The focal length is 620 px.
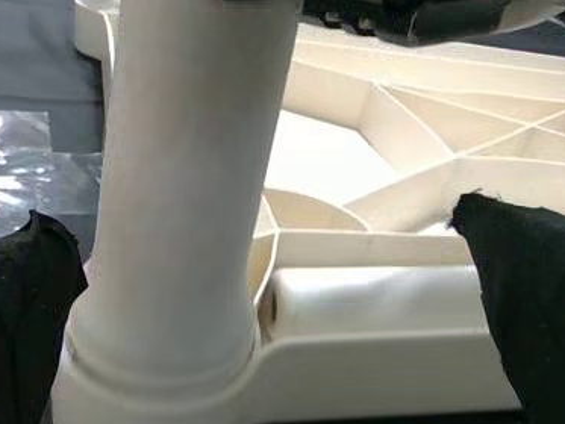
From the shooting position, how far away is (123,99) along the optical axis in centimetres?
13.2

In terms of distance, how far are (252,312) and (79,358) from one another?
0.159 ft

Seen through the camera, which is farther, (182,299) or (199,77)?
(182,299)

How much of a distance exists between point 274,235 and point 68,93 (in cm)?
24.1

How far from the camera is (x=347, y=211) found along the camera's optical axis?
22.8 centimetres

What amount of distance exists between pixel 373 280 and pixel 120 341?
77 mm

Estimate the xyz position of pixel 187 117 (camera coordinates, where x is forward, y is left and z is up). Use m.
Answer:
(0.127, 0.020, 0.020)

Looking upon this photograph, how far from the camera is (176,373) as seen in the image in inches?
6.32

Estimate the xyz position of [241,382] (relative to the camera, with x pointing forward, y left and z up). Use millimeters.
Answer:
(176, 12, -48)

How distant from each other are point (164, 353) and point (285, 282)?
0.043m

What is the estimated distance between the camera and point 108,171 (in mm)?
143

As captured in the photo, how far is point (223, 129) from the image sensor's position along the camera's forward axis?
130 mm

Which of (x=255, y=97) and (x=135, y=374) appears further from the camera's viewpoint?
(x=135, y=374)

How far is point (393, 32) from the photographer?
0.474 ft

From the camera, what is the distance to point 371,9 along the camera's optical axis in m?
0.143

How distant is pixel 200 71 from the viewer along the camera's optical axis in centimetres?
12.2

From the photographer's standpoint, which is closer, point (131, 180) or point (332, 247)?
point (131, 180)

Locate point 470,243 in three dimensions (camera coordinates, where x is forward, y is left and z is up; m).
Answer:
(0.107, -0.032, -0.005)

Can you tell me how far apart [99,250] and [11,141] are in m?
0.187

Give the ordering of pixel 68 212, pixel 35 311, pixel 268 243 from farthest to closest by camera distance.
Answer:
pixel 68 212 → pixel 268 243 → pixel 35 311

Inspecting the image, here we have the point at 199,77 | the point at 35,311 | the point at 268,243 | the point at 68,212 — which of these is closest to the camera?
the point at 35,311

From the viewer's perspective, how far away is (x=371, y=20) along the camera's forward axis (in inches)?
5.68
